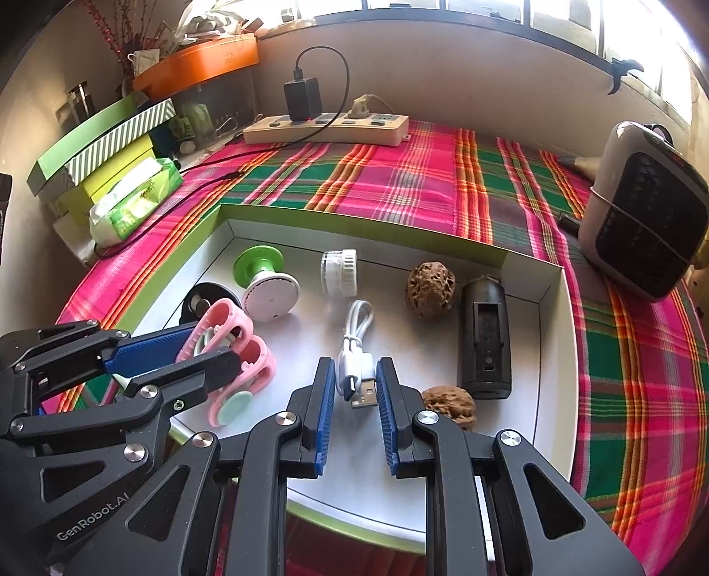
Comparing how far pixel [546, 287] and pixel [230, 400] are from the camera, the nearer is pixel [230, 400].
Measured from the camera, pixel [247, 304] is 13.9 centimeters away.
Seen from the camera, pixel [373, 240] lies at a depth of 16.4 centimeters.
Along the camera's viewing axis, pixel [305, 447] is 7.2 centimeters out.
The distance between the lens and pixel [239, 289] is 17.4 centimeters.
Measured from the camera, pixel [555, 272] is 12.4 centimeters away.
